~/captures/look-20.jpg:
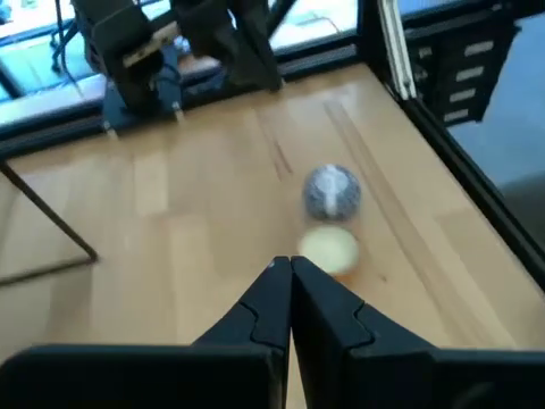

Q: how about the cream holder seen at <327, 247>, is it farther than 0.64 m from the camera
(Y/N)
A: N.
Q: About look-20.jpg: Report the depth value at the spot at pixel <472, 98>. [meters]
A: 0.668 m.
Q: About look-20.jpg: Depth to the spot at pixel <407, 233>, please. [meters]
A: 0.388 m.
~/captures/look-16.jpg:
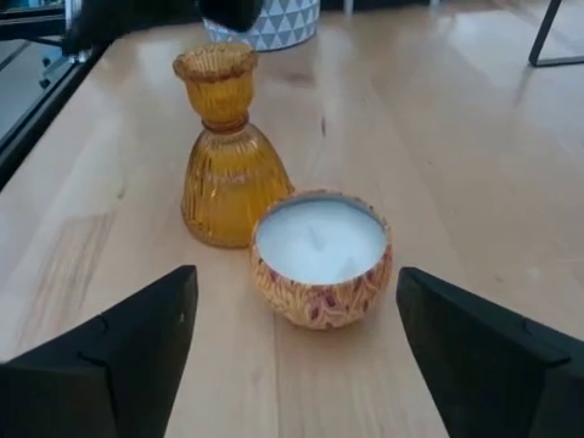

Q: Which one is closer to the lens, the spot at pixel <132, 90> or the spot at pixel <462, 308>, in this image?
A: The spot at pixel <462, 308>.
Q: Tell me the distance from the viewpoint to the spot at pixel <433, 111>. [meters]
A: 0.307 m.
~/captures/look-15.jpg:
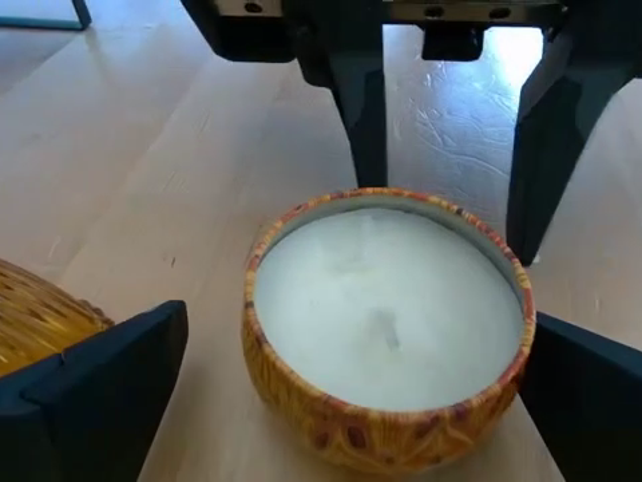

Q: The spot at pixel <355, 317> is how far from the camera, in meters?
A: 0.094 m.
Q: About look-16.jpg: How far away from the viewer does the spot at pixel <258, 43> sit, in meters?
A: 0.401 m.
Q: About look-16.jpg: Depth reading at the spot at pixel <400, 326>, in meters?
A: 0.176 m.
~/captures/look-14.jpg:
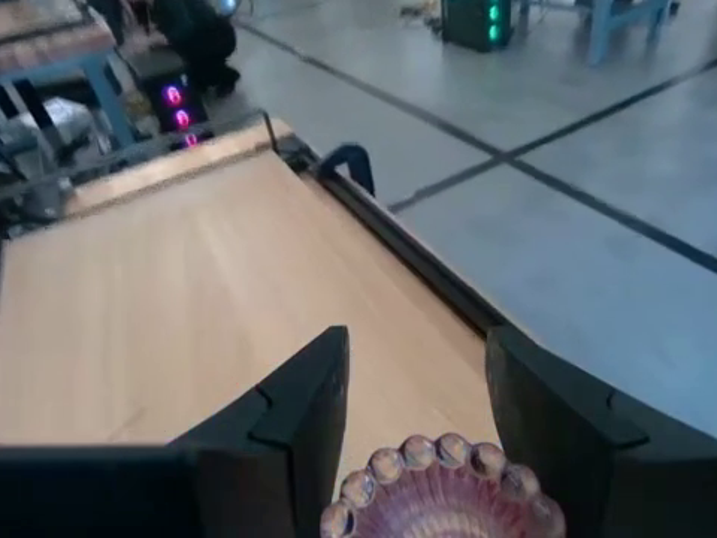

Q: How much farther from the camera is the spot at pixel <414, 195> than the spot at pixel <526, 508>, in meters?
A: 2.117 m.
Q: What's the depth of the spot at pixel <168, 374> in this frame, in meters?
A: 0.228 m.
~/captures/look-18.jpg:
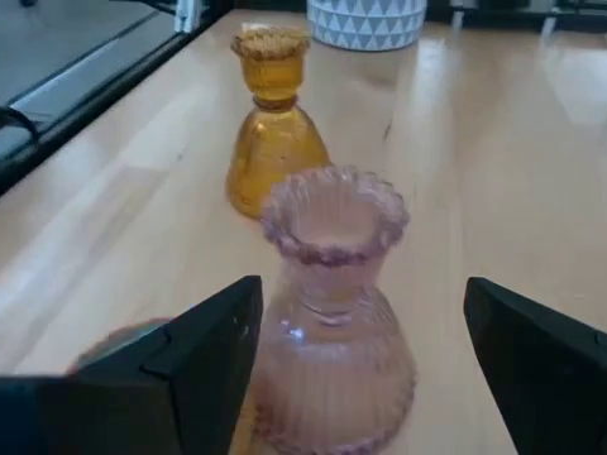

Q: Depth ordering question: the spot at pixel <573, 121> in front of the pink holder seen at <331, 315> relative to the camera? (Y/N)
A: N.
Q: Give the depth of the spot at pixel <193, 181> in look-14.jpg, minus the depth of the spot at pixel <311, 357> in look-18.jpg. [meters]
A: 0.242 m.
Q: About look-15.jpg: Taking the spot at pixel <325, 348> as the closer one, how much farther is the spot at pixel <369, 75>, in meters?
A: 0.040 m.
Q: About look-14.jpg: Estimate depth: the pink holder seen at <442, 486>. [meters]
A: 0.071 m.
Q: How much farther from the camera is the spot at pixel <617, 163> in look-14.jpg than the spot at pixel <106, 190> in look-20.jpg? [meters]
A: 1.664 m.
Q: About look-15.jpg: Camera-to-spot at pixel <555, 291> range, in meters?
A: 0.136 m.
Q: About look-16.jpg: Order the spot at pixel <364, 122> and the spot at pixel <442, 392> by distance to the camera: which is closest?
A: The spot at pixel <442, 392>.
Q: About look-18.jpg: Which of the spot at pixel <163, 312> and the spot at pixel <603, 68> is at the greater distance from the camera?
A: The spot at pixel <603, 68>.
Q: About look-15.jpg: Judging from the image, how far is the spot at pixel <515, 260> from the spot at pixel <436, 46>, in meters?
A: 0.101 m.
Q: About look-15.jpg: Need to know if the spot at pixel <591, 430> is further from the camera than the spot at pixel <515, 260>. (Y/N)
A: N.
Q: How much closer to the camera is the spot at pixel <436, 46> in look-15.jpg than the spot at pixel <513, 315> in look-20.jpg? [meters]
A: 0.161 m.
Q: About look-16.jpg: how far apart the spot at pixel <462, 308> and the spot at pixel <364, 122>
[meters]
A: 0.237 m.
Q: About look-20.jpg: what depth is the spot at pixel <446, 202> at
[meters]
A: 0.405 m.
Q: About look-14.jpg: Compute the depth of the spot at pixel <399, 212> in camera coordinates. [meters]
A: 2.093 m.
